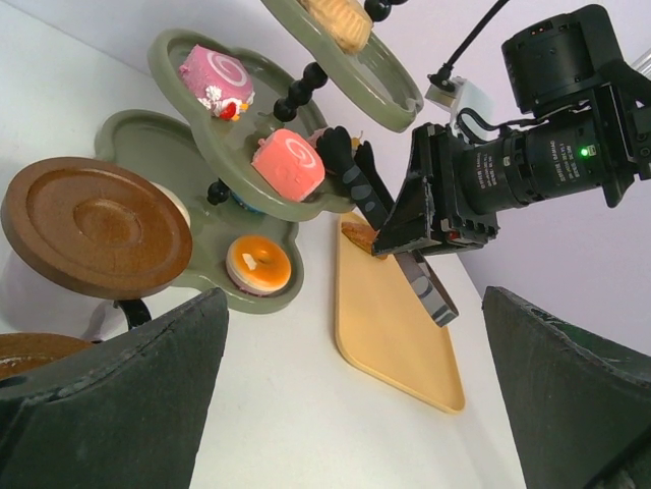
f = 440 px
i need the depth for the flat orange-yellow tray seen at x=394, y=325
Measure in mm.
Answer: 613 mm
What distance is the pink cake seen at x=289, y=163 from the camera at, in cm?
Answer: 37.2 cm
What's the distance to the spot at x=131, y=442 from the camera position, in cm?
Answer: 9.0 cm
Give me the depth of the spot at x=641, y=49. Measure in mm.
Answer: 784 mm
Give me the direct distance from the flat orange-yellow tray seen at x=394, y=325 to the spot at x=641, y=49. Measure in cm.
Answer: 72.4 cm
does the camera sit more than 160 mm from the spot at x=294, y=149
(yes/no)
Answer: yes
